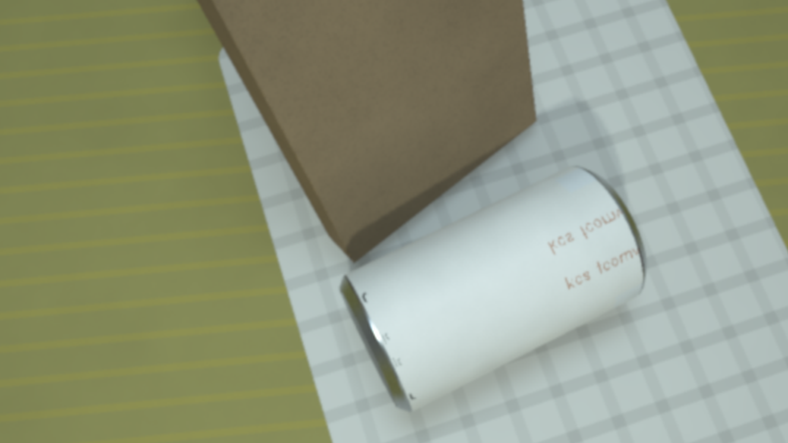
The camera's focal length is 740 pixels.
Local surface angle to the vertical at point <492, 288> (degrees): 79
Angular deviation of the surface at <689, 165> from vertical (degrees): 90
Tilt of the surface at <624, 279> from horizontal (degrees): 53
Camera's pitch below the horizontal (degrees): 71
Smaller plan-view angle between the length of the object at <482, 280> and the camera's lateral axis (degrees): 26
